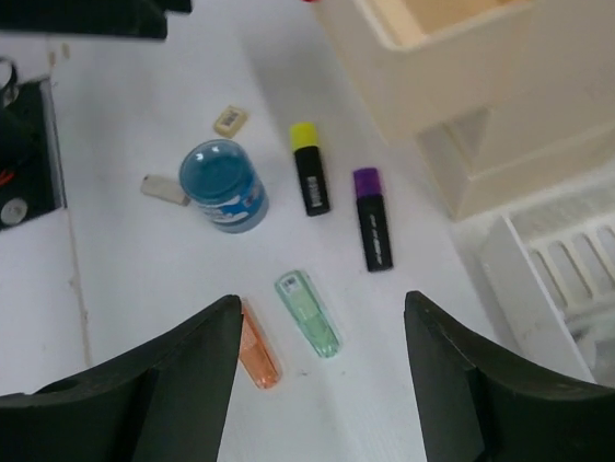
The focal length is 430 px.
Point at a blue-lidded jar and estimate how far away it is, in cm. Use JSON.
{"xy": [220, 181], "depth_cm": 37.5}
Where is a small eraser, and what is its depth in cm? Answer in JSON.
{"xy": [234, 117], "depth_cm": 47.2}
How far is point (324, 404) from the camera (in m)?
0.362
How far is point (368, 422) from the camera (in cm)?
35.4
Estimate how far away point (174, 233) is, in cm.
43.7
